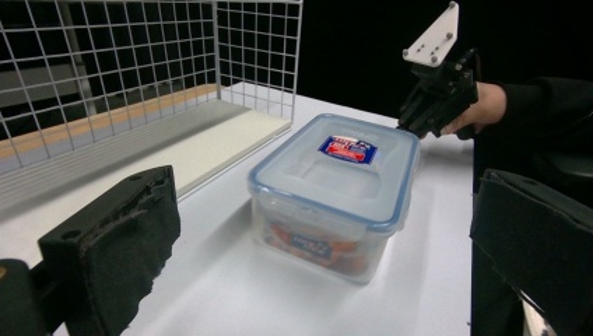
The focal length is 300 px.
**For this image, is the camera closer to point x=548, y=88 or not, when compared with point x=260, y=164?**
no

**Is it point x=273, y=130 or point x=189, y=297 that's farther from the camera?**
point x=273, y=130

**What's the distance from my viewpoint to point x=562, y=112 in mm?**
381 millimetres

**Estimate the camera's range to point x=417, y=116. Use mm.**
386 millimetres

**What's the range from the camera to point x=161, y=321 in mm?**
200 millimetres

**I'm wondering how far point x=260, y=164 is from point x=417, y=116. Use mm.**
233 millimetres

